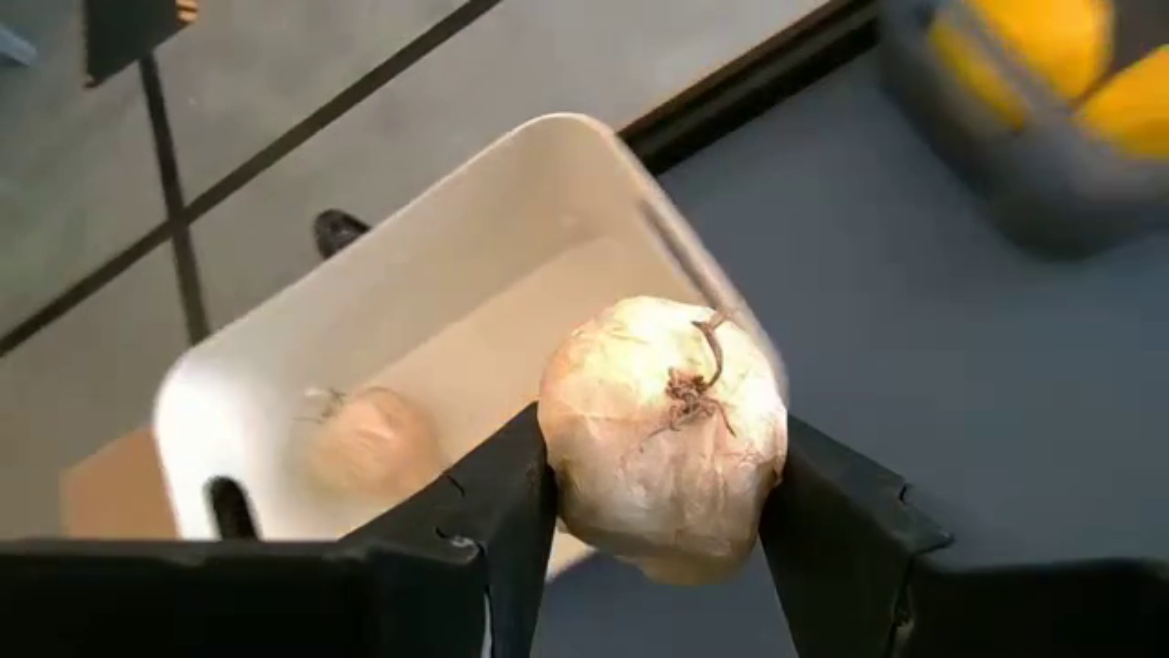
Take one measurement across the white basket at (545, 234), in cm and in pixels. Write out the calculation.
True size ≈ 19.6 cm
Opposite edges: (158, 451), (681, 219)
Size in pixels = √((681 − 158)² + (451 − 219)²) = 572 px
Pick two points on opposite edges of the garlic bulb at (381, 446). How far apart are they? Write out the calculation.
True size ≈ 4.4 cm
Opposite edges: (337, 491), (417, 411)
Size in pixels = √((417 − 337)² + (491 − 411)²) = 113 px
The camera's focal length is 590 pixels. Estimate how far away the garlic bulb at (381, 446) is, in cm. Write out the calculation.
Distance from the camera = focal length × true size ÷ size in pixels = 590 × 4.4 ÷ 113 = 23.0 cm
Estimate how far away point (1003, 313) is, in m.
0.223
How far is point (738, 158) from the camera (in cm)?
27.4
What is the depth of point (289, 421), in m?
0.249
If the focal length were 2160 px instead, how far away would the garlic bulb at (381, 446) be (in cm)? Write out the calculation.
Distance from the camera = focal length × true size ÷ size in pixels = 2160 × 4.4 ÷ 113 = 84.1 cm
